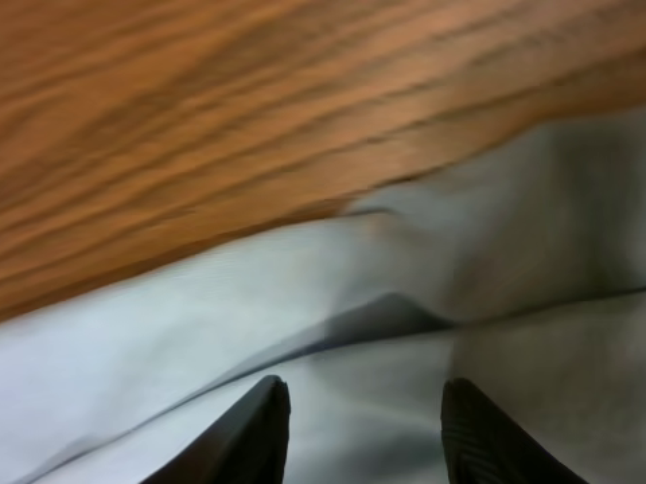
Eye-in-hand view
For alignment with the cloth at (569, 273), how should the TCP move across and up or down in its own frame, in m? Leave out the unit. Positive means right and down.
[0.050, -0.020]
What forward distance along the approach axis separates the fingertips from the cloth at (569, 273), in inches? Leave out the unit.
0.8
